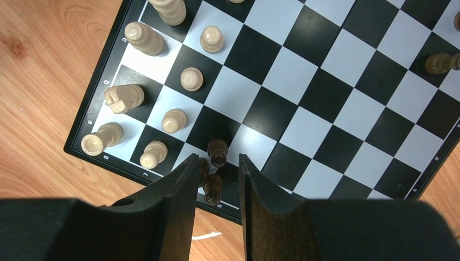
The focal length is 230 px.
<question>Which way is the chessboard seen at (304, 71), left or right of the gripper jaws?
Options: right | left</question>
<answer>right</answer>
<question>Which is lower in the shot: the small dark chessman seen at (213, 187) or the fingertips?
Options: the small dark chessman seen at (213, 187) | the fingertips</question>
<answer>the small dark chessman seen at (213, 187)</answer>
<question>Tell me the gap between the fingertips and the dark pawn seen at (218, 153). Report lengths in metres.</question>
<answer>0.007 m</answer>
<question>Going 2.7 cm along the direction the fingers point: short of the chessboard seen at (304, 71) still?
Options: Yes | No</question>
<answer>Yes</answer>
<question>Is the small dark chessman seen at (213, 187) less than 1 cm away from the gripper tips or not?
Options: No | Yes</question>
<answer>No</answer>
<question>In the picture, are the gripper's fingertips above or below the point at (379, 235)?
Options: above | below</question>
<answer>above</answer>
